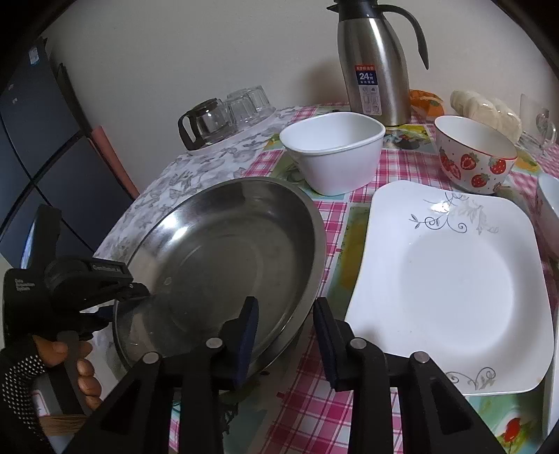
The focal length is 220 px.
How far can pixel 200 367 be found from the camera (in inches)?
2.38

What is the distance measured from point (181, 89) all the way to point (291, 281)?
2.644 feet

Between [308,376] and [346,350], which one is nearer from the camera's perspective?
[346,350]

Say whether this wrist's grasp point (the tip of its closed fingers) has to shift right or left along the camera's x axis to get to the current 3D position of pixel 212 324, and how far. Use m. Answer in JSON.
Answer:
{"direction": "left", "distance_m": 0.060}

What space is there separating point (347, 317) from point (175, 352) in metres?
0.14

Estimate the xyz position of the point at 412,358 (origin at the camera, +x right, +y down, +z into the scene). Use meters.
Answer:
(0.049, 0.042, 0.062)

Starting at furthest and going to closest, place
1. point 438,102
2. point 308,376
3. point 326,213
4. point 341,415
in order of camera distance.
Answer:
point 438,102, point 326,213, point 308,376, point 341,415

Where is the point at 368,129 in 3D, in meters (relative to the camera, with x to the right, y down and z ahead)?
(0.097, -0.133, 0.205)

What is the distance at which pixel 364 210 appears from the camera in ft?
0.64

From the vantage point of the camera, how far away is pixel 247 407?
11.1cm

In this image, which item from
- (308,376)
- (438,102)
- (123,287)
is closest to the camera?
(308,376)

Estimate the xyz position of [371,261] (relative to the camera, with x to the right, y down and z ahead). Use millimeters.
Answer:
(57, 10, 132)

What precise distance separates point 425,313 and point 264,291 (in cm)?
12.2

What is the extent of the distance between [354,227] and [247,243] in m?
0.10

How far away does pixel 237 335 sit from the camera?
81 millimetres

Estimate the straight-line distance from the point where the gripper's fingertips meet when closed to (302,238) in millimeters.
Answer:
61

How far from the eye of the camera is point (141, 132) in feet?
2.54

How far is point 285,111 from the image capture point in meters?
0.50

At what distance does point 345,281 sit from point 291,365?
0.237 feet

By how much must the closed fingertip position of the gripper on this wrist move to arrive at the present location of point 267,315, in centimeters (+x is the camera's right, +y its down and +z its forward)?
(-1.3, 1.5, 2.5)

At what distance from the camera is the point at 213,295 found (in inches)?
7.19

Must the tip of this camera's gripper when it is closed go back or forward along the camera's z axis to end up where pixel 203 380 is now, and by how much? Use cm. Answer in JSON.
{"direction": "back", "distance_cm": 7.4}

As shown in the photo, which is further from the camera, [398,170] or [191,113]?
[191,113]

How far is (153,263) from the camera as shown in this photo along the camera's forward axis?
0.722 ft

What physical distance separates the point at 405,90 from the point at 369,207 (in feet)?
0.91

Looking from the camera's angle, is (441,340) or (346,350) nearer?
(346,350)

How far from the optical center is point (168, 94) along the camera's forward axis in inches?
22.91
